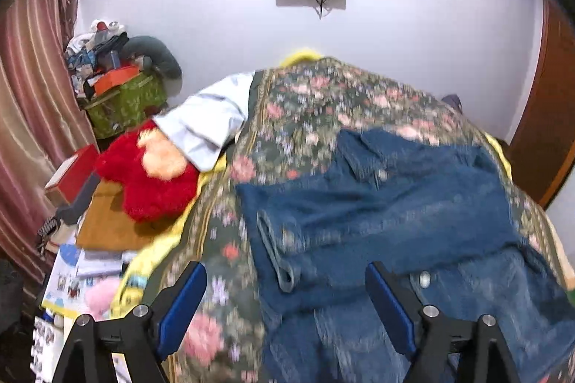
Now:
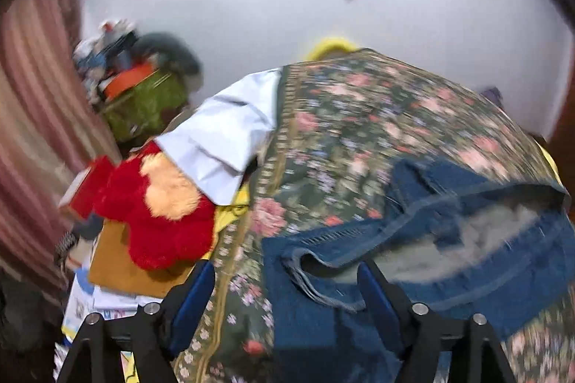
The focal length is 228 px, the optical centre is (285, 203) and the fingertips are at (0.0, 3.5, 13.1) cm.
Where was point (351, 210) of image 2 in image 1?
[307, 167]
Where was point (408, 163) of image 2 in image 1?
[352, 132]
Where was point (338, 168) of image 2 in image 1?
[297, 141]
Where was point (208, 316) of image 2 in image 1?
[193, 237]
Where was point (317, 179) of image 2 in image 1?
[281, 146]
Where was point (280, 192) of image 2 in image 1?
[252, 153]
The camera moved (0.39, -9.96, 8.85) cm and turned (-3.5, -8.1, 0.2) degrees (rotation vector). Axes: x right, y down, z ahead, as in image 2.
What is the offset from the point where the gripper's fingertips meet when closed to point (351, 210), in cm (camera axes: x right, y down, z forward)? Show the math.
Same point in image 1: (307, 167)
Lens distortion: small
Corrected for the turn = (307, 167) rotated by (3.5, 8.1, -0.2) degrees = (341, 151)
Disparity in y = 151 - 210 = -59 px
Pixels from centre = 151 - 203 = -52 px
Depth = (focal length × move down - pixels from centre × move ahead) / disparity = (228 × (-9.96) - (-52) × 8.85) / (-59) = (-2270.88 - (-460.2)) / (-59) = -1810.68 / (-59) = 30.7 cm
Right of the camera ≈ 9.2 cm
Down from the camera ≈ 1.0 cm
From the fingertips = (right, down, depth) - fingertips = (9.2, 1.0, 30.7) - (0.0, 3.5, 13.1) = (9.2, -2.5, 17.6) cm
If I closed now, would that point be between the fingertips? no
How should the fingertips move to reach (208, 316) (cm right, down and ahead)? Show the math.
Same point in image 1: (193, 237)
Lens distortion: too large to triangulate
Depth ≈ 22.9 cm
Right of the camera ≈ -8.9 cm
Down from the camera ≈ 13.0 cm
From the fingertips = (right, down, depth) - fingertips = (-8.9, 13.0, 22.9) - (0.0, 3.5, 13.1) = (-8.9, 9.5, 9.8) cm
If I closed now, would that point be between the fingertips? no
